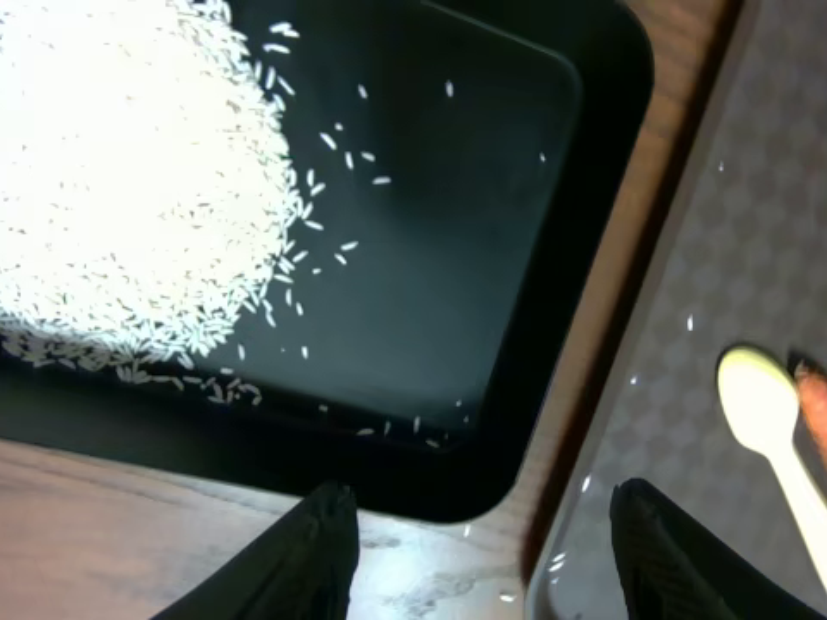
the black tray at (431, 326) left/right of gripper = left
forward distance from the jaw tips along the gripper's pointing direction to the black tray (centimetres) = 12.8
